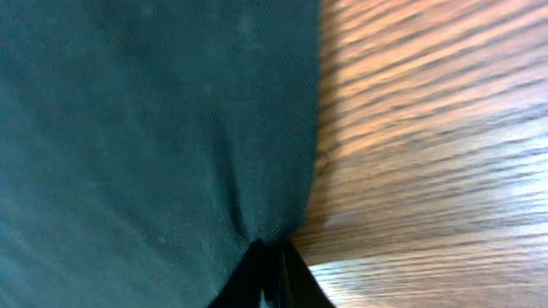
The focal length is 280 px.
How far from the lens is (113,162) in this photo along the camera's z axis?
0.094 meters

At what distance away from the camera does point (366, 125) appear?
7.3cm

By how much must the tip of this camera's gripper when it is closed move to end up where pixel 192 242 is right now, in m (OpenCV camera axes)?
(-0.029, -0.002, 0.007)

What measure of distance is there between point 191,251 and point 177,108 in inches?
2.25

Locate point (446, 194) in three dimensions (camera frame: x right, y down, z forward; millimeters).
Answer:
(47, 11, 75)

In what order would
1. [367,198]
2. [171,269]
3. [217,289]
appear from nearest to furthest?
[217,289] → [367,198] → [171,269]

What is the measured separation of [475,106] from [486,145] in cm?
1.0

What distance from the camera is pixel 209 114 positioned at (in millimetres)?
75

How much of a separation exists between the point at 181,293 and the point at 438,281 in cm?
10.0

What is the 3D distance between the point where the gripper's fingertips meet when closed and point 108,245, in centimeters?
7.3

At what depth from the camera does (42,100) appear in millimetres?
89

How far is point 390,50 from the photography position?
66 millimetres

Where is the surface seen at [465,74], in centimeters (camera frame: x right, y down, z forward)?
(4.5, -1.8, 6.3)

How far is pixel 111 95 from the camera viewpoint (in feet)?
0.265

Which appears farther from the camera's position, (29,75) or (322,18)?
(29,75)

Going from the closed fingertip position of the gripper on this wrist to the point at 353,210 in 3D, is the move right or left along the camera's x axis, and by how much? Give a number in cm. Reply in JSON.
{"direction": "right", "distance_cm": 2.5}

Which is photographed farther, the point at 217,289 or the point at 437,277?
the point at 437,277

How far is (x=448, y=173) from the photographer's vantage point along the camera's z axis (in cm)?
7.2

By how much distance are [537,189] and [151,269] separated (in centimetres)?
13.4

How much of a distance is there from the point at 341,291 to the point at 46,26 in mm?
122

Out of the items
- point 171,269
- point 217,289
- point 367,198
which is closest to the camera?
point 217,289

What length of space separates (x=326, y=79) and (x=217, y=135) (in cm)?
3.3

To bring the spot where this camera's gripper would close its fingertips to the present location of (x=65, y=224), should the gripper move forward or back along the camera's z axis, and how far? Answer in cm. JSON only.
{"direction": "forward", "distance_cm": 2.4}

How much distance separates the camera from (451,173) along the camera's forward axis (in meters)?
0.072

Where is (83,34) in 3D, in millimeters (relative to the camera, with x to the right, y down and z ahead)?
(-50, -32, 73)

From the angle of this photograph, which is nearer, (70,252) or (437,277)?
(437,277)

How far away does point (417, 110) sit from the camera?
69 millimetres
